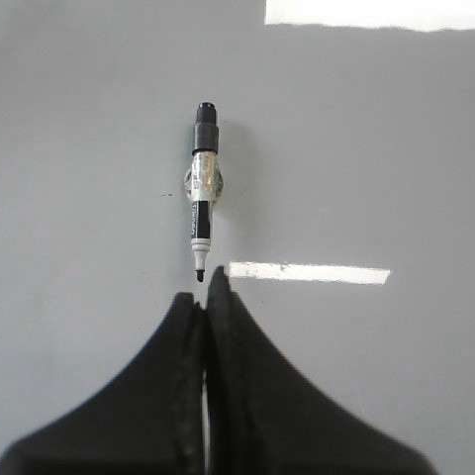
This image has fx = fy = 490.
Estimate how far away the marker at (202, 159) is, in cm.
36.3
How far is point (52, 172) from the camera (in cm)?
38.0
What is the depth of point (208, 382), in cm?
10.8
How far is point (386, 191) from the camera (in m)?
0.39
